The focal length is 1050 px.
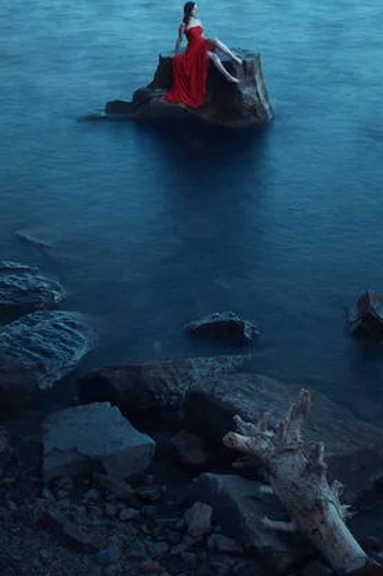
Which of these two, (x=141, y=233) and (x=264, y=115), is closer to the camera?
(x=141, y=233)

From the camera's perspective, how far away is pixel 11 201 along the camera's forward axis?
47.9 feet

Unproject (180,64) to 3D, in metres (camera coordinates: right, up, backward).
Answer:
(-0.18, 3.57, -16.70)

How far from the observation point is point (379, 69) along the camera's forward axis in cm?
1900

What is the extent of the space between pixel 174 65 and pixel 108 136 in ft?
5.10

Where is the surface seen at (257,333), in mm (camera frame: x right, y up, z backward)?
(722, -488, -11359)

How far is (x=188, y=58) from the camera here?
54.3 feet

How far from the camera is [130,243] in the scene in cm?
1347

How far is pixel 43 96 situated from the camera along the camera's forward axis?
1840 cm

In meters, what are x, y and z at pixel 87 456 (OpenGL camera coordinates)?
(-0.88, -1.42, -8.89)

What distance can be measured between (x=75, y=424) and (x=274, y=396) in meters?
1.84

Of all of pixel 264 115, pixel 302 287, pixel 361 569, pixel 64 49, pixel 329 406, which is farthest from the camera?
pixel 64 49

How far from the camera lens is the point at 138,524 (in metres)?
8.42

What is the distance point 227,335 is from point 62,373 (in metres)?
1.82

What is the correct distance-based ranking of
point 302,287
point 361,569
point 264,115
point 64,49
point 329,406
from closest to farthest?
1. point 361,569
2. point 329,406
3. point 302,287
4. point 264,115
5. point 64,49

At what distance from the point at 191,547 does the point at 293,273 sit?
17.1 feet

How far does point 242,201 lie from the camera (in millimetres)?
14580

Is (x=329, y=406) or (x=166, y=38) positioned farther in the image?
(x=166, y=38)

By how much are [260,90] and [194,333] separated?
6.77 metres

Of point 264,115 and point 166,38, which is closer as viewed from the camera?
point 264,115

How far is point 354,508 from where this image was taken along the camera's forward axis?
8771 mm

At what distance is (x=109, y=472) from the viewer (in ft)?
29.1

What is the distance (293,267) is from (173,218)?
213 centimetres
